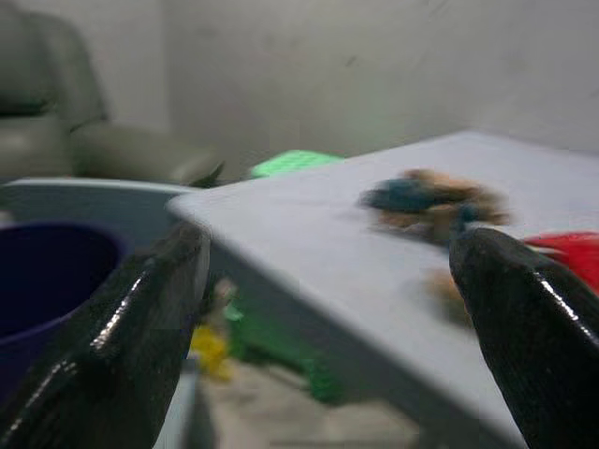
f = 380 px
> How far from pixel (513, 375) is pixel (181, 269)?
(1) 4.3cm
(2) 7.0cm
2
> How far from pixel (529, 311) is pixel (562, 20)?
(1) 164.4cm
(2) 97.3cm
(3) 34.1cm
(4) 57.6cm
2
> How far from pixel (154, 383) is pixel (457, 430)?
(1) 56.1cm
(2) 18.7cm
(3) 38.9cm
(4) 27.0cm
2
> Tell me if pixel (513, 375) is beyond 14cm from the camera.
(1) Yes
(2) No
2
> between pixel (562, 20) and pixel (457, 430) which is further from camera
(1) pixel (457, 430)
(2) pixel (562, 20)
2
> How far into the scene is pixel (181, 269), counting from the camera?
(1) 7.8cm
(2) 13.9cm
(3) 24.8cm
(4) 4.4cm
1
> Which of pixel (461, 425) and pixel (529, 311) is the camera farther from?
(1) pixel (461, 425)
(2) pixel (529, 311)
1
